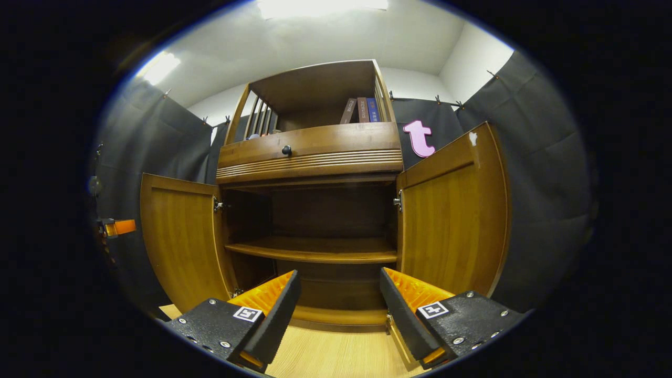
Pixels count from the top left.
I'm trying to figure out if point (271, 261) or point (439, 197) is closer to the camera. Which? point (439, 197)
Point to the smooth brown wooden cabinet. (310, 152)
